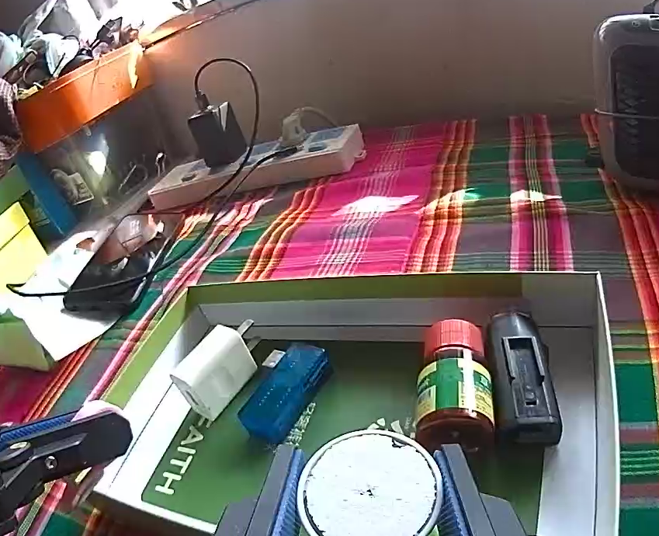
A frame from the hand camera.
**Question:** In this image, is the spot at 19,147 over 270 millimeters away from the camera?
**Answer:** yes

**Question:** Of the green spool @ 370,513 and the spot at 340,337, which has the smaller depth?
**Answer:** the green spool @ 370,513

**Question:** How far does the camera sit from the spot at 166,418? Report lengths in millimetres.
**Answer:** ~257 millimeters

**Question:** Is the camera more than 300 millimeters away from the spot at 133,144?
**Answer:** yes

